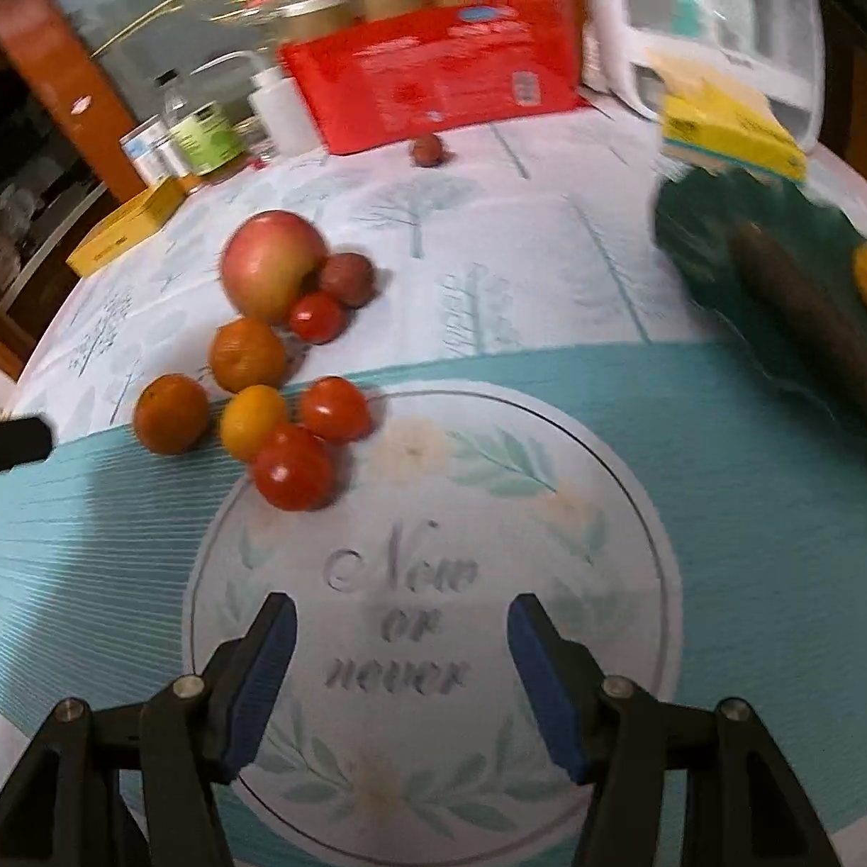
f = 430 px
[request] Which way across the photo must the orange at x=248, y=353 be dragged so that it reaches the dark green scalloped plate at x=701, y=206? Pick right or left.
(A) left (B) right
[reply] (B) right
[request] What camera-frame translation would place the orange at x=248, y=353 exactly where the red tomato at x=334, y=407 is (left/right, up/down, forward/back)?
(A) 4.7 cm left, 3.3 cm down and 2.0 cm back (B) 4.7 cm left, 3.3 cm up and 2.0 cm back (C) 4.7 cm right, 3.3 cm up and 2.0 cm back (D) 4.7 cm right, 3.3 cm down and 2.0 cm back
[reply] (D) 4.7 cm right, 3.3 cm down and 2.0 cm back
[request] Given that the dark green scalloped plate at x=701, y=206 won't move, must the red apple go left or right to reach it?
(A) right (B) left
[reply] (A) right
[request] Which way in the image, up or down, should the robot move the red tomato at x=334, y=407 to put it at the red apple?
(A) down (B) up
[reply] (B) up
[request] To get to the dark green scalloped plate at x=701, y=206, what vertical direction in the photo does the orange at x=248, y=353 need to move in?
(A) up (B) down
[reply] (A) up
[request] Is the red tomato at x=334, y=407 thinner than 7 cm in width?
(A) No (B) Yes
[reply] (B) Yes
